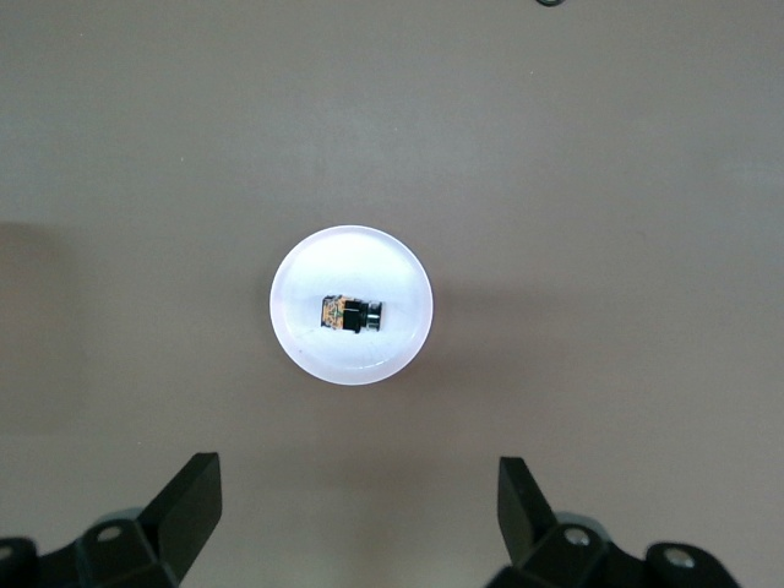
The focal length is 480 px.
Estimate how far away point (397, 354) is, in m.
0.56
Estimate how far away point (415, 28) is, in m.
0.51
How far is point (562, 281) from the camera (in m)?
0.56
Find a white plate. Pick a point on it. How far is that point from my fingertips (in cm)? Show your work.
Where the fingertips would meet: at (363, 468), depth: about 16.4 cm
White plate: at (358, 262), depth: about 54.8 cm
Ahead = object depth - fingertip depth = 54.8 - 16.4 = 38.4 cm
Right of the fingertips: about -3.2 cm
Down from the fingertips: about -9.8 cm
Total distance = sqrt(ahead^2 + right^2 + down^2) = sqrt(38.4^2 + (-3.2)^2 + (-9.8)^2) = 39.8 cm
